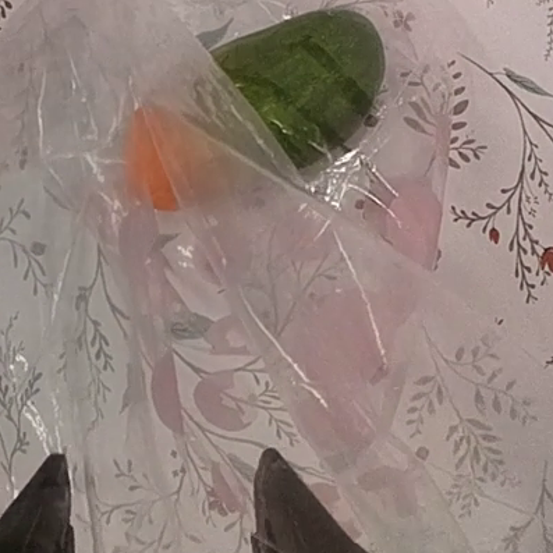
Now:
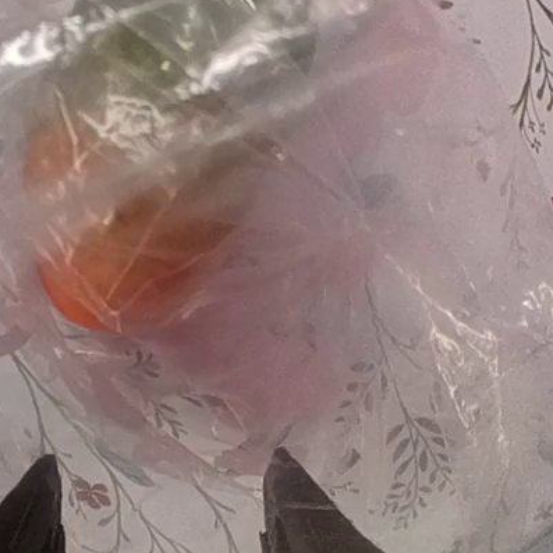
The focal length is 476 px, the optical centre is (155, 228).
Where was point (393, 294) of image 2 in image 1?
[440, 327]
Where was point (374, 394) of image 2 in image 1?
[433, 402]
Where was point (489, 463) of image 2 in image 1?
[529, 455]
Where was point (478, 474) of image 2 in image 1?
[522, 465]
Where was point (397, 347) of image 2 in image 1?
[447, 365]
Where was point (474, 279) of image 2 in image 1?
[497, 311]
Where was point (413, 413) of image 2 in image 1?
[464, 415]
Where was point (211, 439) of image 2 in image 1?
[317, 446]
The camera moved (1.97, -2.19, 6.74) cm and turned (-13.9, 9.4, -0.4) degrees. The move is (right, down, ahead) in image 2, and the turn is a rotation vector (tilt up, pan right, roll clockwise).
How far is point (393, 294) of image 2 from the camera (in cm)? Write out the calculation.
In image 1: (440, 327)
Lens distortion: too large to triangulate
Depth ≈ 12.6 cm
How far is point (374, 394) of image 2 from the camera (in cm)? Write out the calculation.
In image 1: (433, 402)
Lens distortion: too large to triangulate
Depth ≈ 13.1 cm
